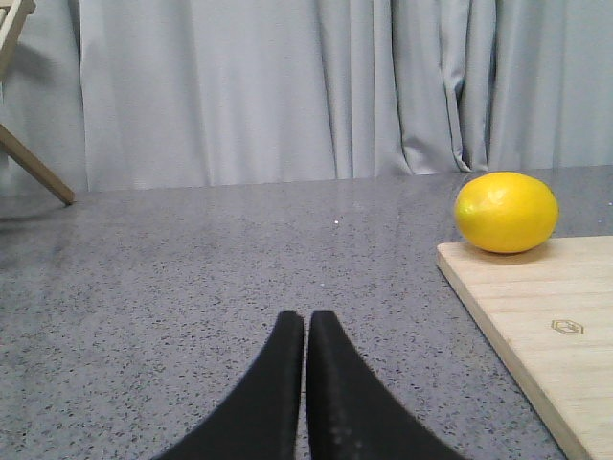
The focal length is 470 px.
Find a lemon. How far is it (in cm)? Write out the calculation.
Position in the image: (505, 211)
Endpoints: (506, 172), (506, 252)
Span in the image = 252 − 172 = 80 px
Actual span ≈ 6.3 cm
Depth = focal length × actual span / span in the image = 470 × 6.3 / 80 = 37.0 cm
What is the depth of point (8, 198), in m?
0.709
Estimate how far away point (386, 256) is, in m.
0.437
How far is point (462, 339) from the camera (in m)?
0.304
